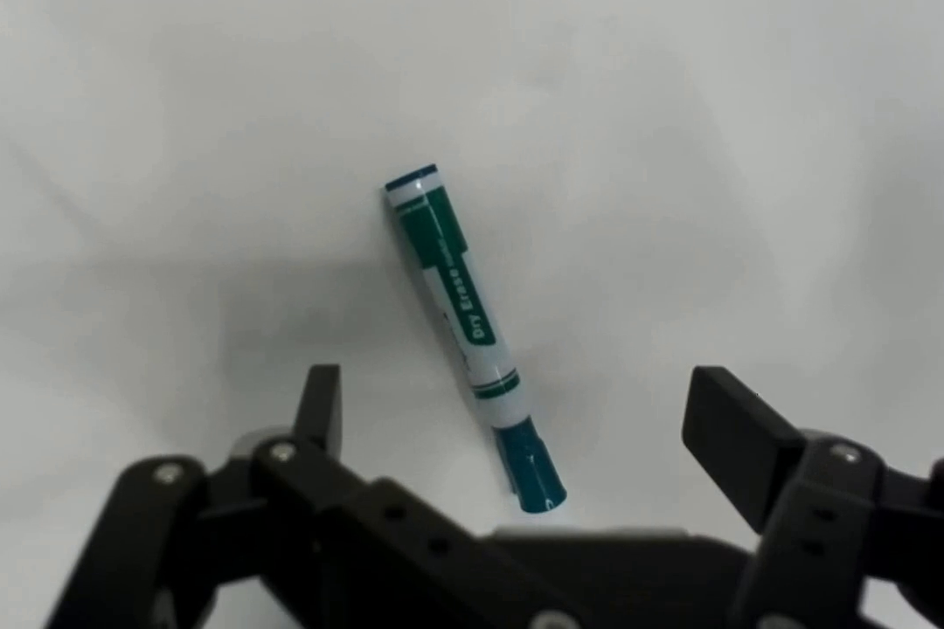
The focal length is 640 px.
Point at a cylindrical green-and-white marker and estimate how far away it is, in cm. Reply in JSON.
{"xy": [460, 322], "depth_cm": 22.1}
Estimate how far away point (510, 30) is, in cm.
22.9
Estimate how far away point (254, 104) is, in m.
0.229
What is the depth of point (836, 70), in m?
0.234
